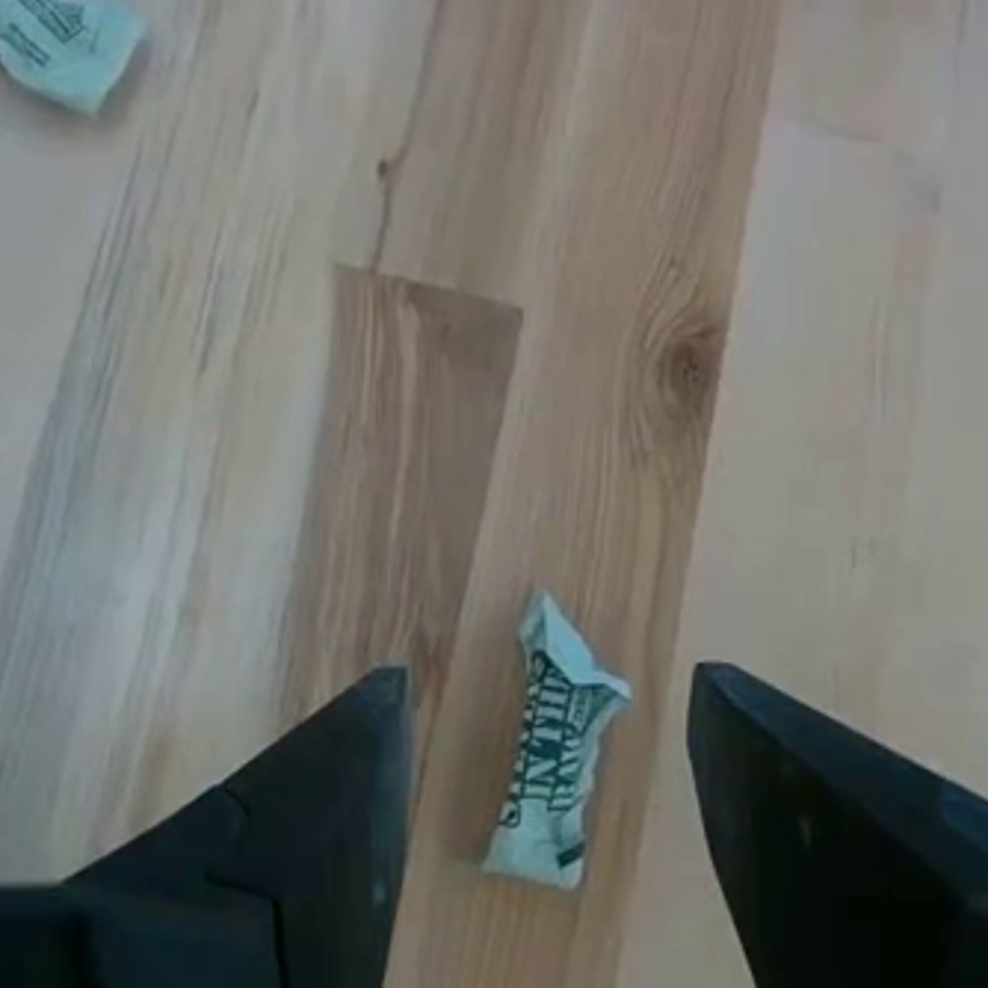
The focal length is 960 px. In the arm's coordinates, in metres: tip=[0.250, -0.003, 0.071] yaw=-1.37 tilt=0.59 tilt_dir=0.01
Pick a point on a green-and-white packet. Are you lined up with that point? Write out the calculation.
Green-and-white packet: pixel (575, 693)
Going straight down, the gripper lands at: (476, 732)
Error right in the image ≈ 0.016 m
Error up in the image ≈ 0.007 m
Image right, in the arm's axes = (cos(yaw), sin(yaw)) = (cos(-1.37), sin(-1.37)) = (0.199, -0.980)
Image up, in the arm's axes = (-sin(yaw), cos(yaw)) = (0.980, 0.199)
Move = error right × image right + error up × image up = 0.016 × (0.199, -0.980) + 0.007 × (0.980, 0.199) = (0.010, -0.014) m
Target = tip + move = (0.250, -0.003) + (0.010, -0.014) = (0.260, -0.017) m
Length of the move = √(0.010² + (-0.014)²) = 0.017 m
Lined up (within 0.02 m)? 0.017 < 0.02, so yes
